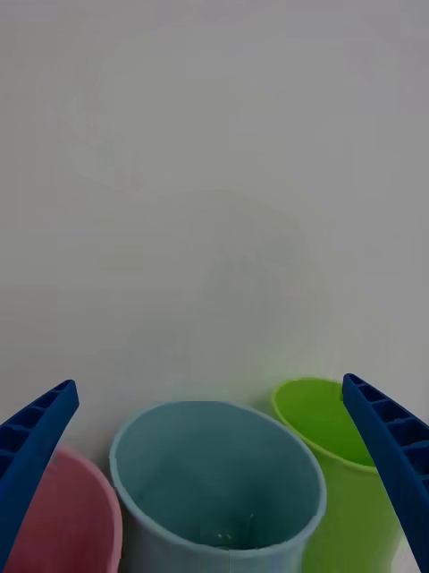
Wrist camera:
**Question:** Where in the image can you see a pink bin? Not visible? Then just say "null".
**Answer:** 63,524

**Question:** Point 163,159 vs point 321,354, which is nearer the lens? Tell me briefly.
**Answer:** Of point 163,159 and point 321,354, the shallower in depth is point 163,159.

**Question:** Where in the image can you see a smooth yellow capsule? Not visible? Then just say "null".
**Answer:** null

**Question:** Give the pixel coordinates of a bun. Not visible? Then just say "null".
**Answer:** null

